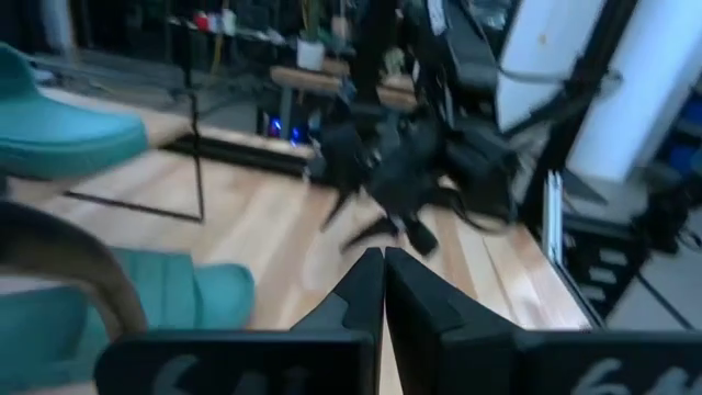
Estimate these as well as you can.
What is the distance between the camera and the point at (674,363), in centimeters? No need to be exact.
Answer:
The camera is 4 cm from the point at (674,363).
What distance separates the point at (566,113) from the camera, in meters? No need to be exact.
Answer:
It's roughly 0.54 m from the lens.
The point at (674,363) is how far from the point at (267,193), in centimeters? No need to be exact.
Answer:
Around 59 cm.
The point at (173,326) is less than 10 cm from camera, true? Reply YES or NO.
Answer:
NO
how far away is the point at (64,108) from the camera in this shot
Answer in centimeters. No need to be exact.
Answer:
Roughly 27 cm.
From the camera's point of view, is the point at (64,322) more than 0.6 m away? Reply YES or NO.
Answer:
NO
